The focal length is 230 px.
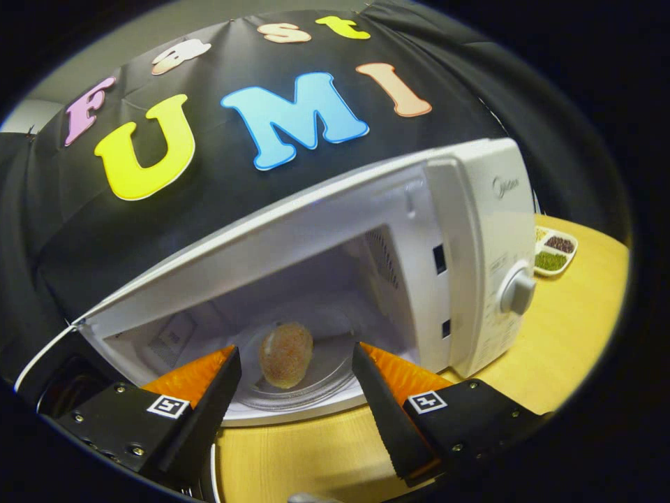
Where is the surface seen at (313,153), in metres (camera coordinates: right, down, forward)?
(-0.044, -0.273, 0.499)

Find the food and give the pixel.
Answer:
(285, 355)

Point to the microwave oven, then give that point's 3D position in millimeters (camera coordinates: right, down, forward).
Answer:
(460, 230), at (81, -15, 127)

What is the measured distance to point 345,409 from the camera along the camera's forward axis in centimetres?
19.7

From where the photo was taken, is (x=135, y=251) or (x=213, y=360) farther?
(x=135, y=251)

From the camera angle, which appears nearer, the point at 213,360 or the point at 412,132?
the point at 213,360

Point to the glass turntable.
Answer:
(326, 377)

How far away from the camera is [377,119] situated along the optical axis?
0.509 metres

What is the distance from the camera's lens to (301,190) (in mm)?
506

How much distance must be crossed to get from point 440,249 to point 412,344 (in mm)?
111

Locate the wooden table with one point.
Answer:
(571, 336)

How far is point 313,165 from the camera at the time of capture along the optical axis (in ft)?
1.647

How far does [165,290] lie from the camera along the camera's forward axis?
0.318 feet

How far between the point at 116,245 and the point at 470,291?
2.427 ft

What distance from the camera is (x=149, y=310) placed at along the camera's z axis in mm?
98

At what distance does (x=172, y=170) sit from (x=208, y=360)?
0.534 metres

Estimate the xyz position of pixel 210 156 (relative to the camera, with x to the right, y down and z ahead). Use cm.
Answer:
(-28.9, -27.0, 43.5)

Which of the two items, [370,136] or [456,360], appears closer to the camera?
[456,360]

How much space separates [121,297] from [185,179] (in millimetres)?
469

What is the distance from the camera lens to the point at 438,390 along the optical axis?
2.88 inches

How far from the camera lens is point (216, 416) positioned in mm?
67
